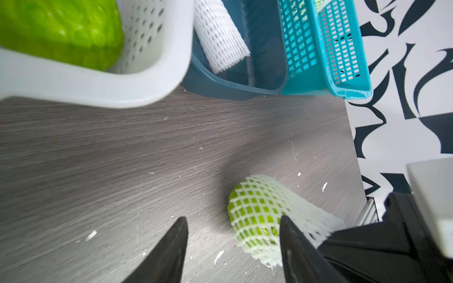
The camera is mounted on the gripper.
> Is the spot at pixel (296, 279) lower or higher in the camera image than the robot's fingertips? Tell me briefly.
In the camera image, the spot at pixel (296, 279) appears lower than the robot's fingertips.
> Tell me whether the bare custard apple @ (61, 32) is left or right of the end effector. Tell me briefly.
Looks like left.
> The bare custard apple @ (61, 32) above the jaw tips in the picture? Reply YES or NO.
YES.
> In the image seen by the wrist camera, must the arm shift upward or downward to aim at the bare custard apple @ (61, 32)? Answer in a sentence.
Move up in the image.
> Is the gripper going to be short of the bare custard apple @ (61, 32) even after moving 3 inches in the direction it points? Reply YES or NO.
NO.
